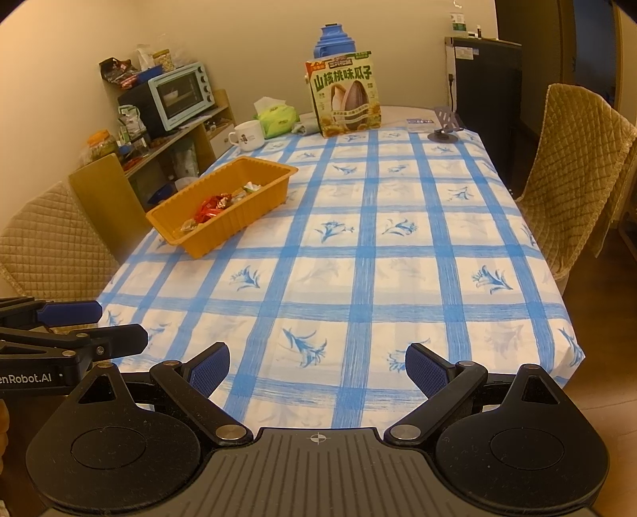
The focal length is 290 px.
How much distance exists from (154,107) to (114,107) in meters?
0.289

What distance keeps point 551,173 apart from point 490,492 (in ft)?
3.616

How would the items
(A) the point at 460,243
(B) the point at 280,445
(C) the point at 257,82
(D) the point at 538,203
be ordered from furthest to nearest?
(C) the point at 257,82 > (D) the point at 538,203 > (A) the point at 460,243 > (B) the point at 280,445

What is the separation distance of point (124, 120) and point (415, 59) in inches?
56.96

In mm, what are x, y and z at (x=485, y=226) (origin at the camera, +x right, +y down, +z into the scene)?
(276, -81, 429)

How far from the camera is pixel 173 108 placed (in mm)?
1182

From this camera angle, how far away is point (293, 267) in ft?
1.439

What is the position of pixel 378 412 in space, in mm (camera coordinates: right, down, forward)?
(59, 135, 268)

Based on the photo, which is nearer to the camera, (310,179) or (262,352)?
(262,352)

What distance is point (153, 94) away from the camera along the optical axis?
103.1 centimetres

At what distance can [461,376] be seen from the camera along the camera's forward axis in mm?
78

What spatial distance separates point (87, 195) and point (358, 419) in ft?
4.486

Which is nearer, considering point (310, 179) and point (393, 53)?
point (310, 179)

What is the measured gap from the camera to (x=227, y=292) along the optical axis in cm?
42.5

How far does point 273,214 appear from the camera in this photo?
0.553m

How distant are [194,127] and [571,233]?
1.611 m

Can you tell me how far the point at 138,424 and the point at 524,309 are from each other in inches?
15.61

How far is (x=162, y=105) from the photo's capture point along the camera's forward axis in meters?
1.103

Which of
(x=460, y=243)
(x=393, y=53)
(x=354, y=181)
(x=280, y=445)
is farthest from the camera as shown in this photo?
(x=393, y=53)

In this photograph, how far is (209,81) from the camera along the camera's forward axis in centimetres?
137.6

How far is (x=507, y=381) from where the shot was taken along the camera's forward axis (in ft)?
0.246

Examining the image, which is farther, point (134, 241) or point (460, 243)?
point (134, 241)

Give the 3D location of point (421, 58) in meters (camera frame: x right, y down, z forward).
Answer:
(0.497, -1.038, 1.081)
